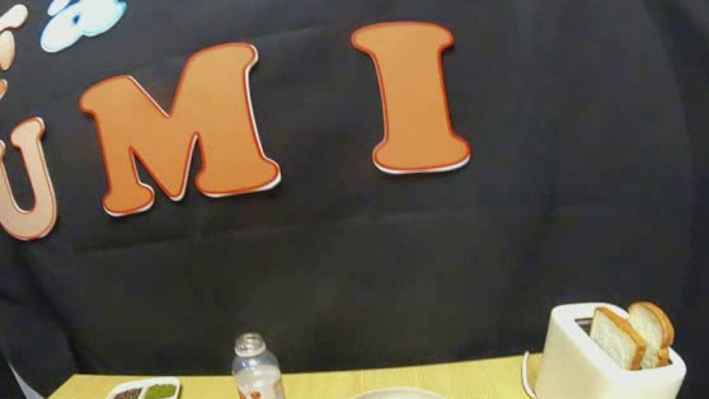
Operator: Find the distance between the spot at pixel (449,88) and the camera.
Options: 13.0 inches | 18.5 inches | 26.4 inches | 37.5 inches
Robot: 26.4 inches
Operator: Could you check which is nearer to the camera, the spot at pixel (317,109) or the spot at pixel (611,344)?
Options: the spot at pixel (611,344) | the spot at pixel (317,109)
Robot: the spot at pixel (611,344)
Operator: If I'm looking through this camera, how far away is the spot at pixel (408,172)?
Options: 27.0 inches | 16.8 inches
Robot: 27.0 inches
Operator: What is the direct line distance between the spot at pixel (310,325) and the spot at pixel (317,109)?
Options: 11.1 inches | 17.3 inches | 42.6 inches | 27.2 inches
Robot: 17.3 inches
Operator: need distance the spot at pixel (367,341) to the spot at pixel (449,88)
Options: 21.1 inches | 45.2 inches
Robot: 21.1 inches
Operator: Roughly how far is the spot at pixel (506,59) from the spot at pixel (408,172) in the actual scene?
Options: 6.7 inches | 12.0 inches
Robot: 12.0 inches
